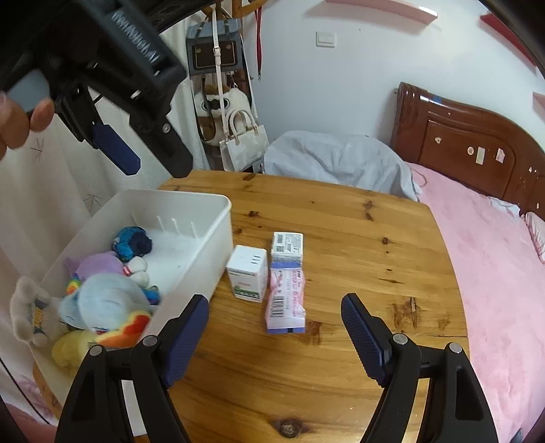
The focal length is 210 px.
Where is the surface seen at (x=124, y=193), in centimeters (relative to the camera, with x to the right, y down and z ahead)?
(-27.1, -7.4, 30.1)

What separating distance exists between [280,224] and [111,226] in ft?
0.99

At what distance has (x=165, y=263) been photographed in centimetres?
27.7

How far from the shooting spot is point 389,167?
0.59 m

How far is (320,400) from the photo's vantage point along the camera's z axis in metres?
0.16

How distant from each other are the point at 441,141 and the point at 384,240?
2.649 feet

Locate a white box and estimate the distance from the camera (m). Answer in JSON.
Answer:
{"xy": [247, 277], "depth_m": 0.214}

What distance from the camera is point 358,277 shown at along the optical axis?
0.868 ft

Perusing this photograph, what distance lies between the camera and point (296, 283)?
0.24 m

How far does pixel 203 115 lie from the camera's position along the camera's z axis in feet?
2.28

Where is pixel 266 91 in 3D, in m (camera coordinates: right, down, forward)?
(-0.051, -0.749, 0.924)

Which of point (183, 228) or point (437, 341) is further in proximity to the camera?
point (183, 228)

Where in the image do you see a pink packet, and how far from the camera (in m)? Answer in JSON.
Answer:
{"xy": [286, 303], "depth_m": 0.215}

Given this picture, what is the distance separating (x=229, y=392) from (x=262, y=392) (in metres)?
0.03

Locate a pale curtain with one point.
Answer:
(68, 177)

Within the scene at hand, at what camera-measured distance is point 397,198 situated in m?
0.40

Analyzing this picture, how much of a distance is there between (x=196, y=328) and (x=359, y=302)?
0.262 feet

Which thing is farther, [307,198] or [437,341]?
[307,198]

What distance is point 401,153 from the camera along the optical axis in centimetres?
80.2

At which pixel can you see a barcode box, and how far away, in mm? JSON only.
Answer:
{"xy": [287, 245], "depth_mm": 265}

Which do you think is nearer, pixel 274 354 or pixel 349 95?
pixel 274 354
